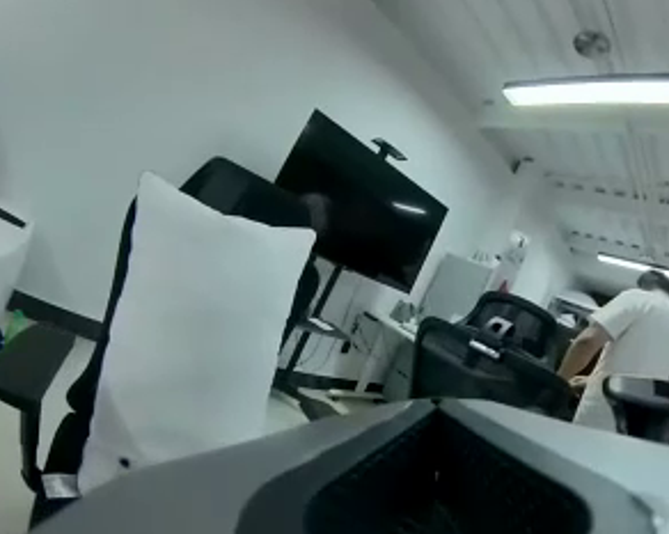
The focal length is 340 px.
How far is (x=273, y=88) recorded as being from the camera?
2026 millimetres

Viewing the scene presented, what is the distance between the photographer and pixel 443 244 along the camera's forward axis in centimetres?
312.4

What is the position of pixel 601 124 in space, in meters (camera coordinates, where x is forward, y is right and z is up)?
(1.904, 1.909, 1.065)

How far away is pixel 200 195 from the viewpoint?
846 millimetres

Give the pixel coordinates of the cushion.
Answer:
[191, 322]

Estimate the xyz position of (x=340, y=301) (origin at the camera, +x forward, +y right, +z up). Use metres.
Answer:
(2.576, 0.037, -0.251)

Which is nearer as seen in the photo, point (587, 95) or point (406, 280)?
point (587, 95)

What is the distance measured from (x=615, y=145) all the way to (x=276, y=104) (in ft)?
9.147

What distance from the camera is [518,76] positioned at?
2247mm

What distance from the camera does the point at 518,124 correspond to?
2539mm

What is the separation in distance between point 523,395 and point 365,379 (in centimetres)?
219.6

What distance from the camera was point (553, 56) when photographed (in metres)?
1.826

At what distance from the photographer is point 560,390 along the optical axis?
2.494ft

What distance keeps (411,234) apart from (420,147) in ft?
2.873

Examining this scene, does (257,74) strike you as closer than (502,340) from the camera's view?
No

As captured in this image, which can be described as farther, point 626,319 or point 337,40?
point 337,40

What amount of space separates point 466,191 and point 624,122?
1606 millimetres

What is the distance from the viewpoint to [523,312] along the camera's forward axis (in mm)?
948
